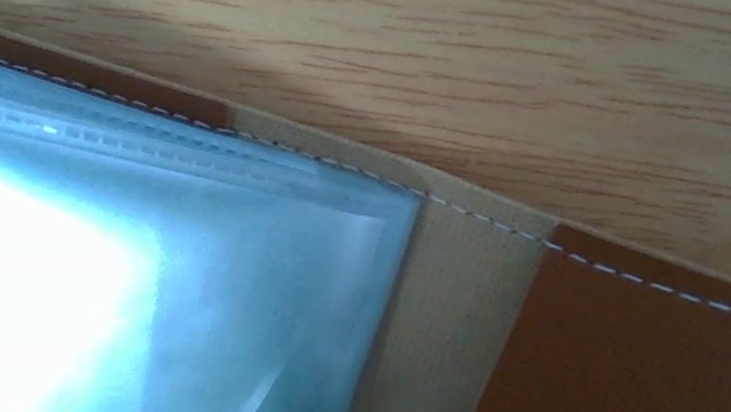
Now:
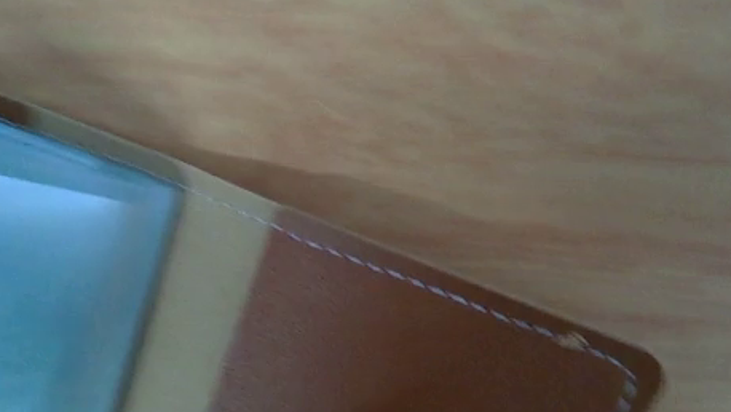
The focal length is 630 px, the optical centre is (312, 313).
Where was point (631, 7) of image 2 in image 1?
out of view
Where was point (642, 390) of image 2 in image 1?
out of view
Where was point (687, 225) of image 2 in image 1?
out of view
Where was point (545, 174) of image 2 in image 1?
out of view
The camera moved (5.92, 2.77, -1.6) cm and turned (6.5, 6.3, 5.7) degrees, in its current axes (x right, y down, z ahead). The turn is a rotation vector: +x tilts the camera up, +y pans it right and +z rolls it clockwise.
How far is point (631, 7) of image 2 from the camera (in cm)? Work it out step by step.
Same point in image 1: out of view, so can't triangulate
Depth by eye ≈ 8.6 cm
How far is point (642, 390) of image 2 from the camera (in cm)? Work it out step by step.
Same point in image 1: out of view, so can't triangulate
Depth by eye ≈ 9.7 cm
